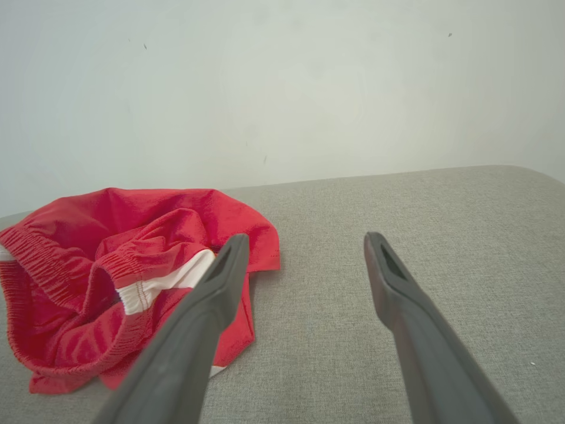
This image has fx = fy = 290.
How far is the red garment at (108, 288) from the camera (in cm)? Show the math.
True span: about 20.8 cm
Opposite edges: (7, 304), (279, 263)
Span in pixels = sqrt((279 - 7)^2 + (304 - 263)^2) = 275 px
Distance = focal length * true span / span in pixels = 290 * 20.8 / 275 = 21.9 cm
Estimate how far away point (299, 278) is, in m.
0.270
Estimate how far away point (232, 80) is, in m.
0.567
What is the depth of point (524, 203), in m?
0.351
